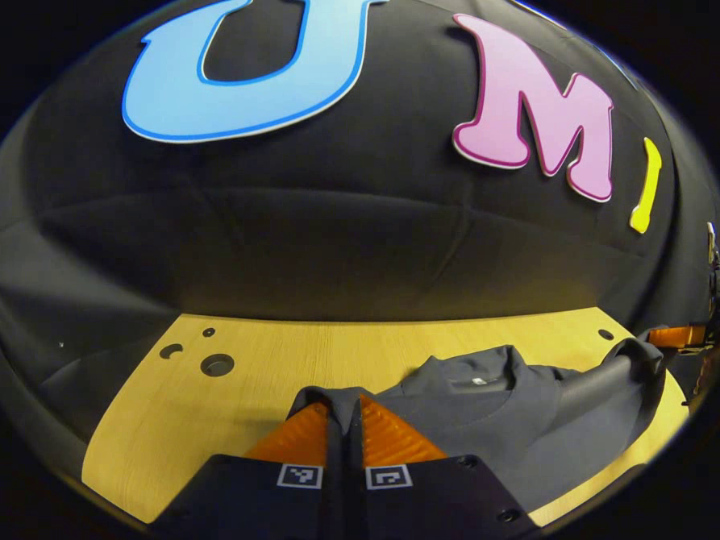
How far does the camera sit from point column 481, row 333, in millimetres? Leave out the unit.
442
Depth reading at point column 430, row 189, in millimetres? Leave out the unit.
288
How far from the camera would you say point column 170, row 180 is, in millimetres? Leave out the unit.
235
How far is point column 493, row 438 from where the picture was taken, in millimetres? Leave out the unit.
208
